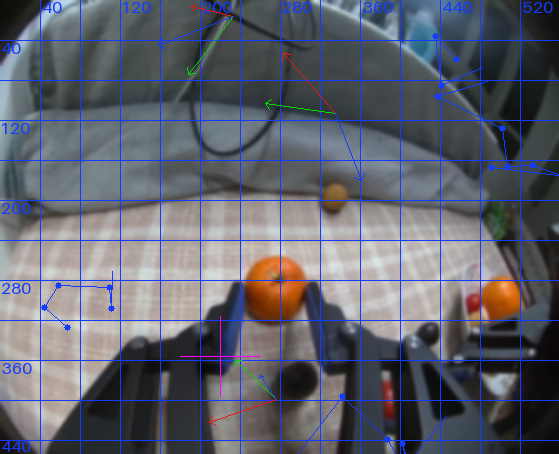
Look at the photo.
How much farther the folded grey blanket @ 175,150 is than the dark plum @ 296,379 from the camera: 5.7 centimeters.
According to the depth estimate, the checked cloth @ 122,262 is 12.6 centimeters from the camera.
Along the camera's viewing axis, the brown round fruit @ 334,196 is 20.0 centimeters out.
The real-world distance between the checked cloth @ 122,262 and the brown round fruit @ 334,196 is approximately 19.2 centimeters.
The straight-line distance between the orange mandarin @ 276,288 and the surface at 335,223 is 11.5 centimeters.
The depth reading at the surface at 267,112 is 17.5 centimeters.
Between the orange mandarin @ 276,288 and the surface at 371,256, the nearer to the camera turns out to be the orange mandarin @ 276,288.
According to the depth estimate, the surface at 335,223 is 20.6 centimeters from the camera.
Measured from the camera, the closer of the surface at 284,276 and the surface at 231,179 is the surface at 284,276.
